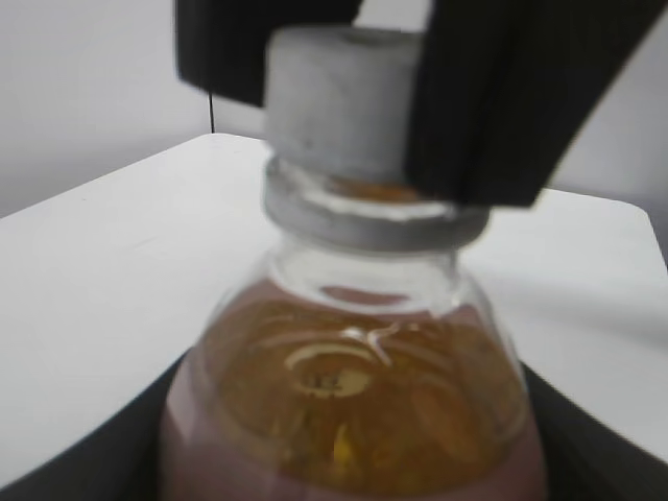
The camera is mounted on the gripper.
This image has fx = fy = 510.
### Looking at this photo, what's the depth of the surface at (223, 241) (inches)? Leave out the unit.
17.1

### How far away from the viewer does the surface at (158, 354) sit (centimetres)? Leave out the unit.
30.7

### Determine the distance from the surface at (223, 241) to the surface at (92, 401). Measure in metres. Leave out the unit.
0.184

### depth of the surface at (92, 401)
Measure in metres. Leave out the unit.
0.272

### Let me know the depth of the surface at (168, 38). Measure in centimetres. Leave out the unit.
63.2

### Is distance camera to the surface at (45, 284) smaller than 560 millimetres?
Yes

